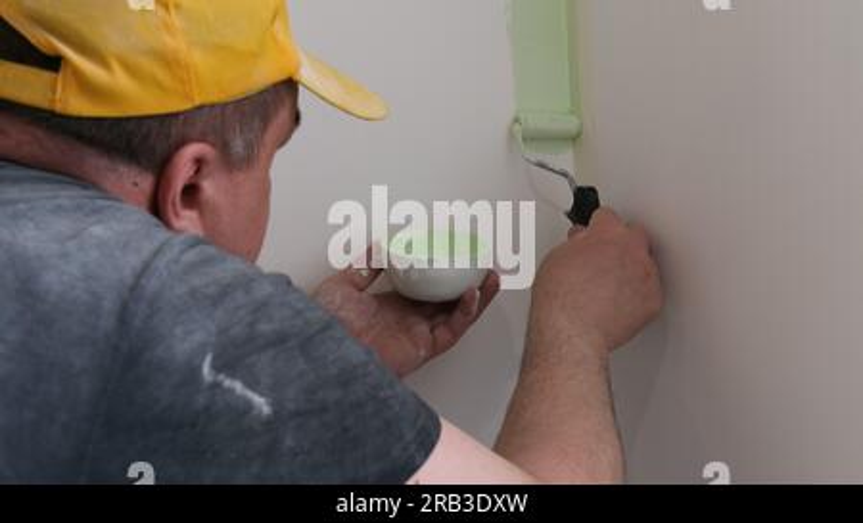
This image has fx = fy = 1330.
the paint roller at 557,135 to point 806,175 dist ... 32.8 cm
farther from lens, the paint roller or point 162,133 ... The paint roller
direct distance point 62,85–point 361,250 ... 40.0 cm
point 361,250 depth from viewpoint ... 118.3 cm
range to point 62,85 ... 83.5 cm
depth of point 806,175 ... 91.3 cm
